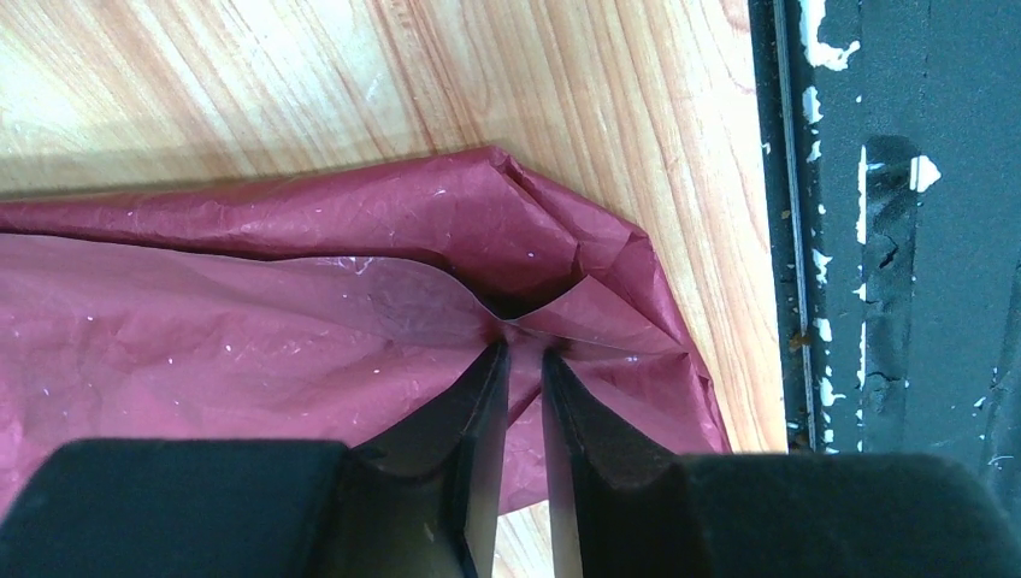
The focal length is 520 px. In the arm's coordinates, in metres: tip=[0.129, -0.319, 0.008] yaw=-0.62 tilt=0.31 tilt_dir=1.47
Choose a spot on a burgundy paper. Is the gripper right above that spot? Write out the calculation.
Burgundy paper: at (253, 310)
Where the gripper would land: (517, 358)
Offset right in the picture ≈ -0.071 m
Offset up in the picture ≈ 0.015 m
Picture right, in the arm's axes = (cos(yaw), sin(yaw)) = (cos(-0.62), sin(-0.62)) = (0.814, -0.581)
Picture up, in the arm's axes = (-sin(yaw), cos(yaw)) = (0.581, 0.814)
Move = offset right × picture right + offset up × picture up = -0.071 × (0.814, -0.581) + 0.015 × (0.581, 0.814) = (-0.049, 0.053) m
Goal = tip + move = (0.129, -0.319) + (-0.049, 0.053) = (0.080, -0.266) m
Distance to move = √((-0.049)² + 0.053²) = 0.072 m
Lined up (within 0.02 m)? 0.072 ≥ 0.02, so no
